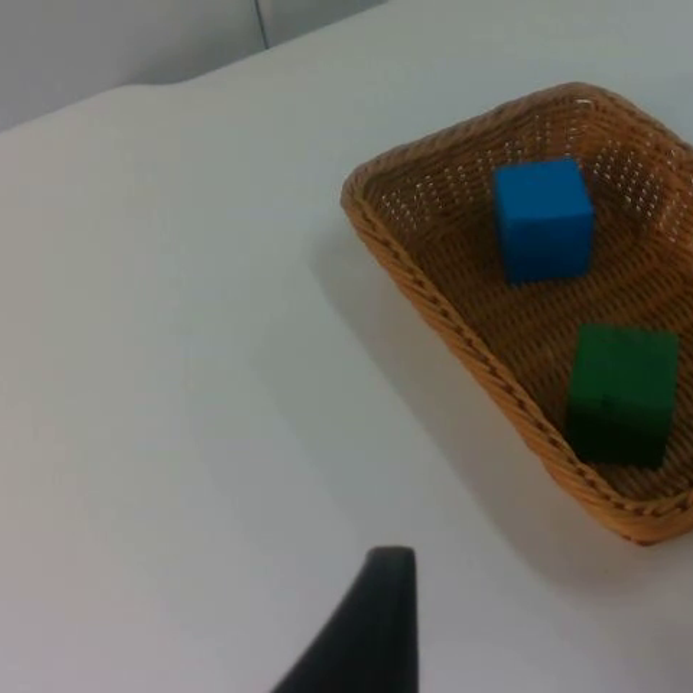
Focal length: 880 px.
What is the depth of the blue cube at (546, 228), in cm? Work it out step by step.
Actual span ≈ 6.9 cm
Endpoints: (538, 162), (552, 278)
Span in pixels = sqrt((552 - 538)^2 + (278 - 162)^2) = 117 px
Depth = focal length * actual span / span in pixels = 880 * 6.9 / 117 = 51.9 cm
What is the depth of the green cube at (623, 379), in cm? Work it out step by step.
Actual span ≈ 6.7 cm
Endpoints: (614, 462), (629, 328)
Span in pixels = sqrt((629 - 614)^2 + (462 - 328)^2) = 135 px
Depth = focal length * actual span / span in pixels = 880 * 6.7 / 135 = 43.7 cm
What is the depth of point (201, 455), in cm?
47.9
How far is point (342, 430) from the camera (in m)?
0.48
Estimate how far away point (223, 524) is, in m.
0.45
